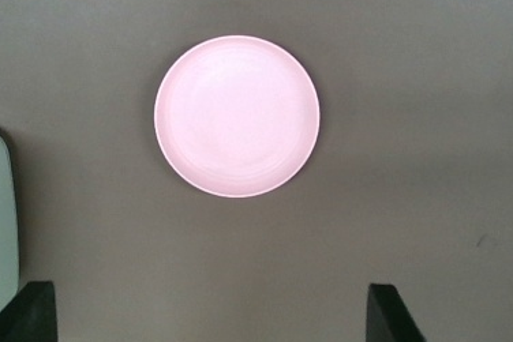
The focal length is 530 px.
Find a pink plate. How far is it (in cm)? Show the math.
Pixel: (235, 102)
Edge pixels: (154, 116), (318, 116)
Span in the image = 318 - 154 = 164 px
Real span ≈ 19.8 cm
Depth = focal length * real span / span in the image = 530 * 19.8 / 164 = 64.0 cm
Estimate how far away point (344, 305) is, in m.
0.702
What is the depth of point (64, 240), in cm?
68.3
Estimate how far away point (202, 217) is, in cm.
68.1
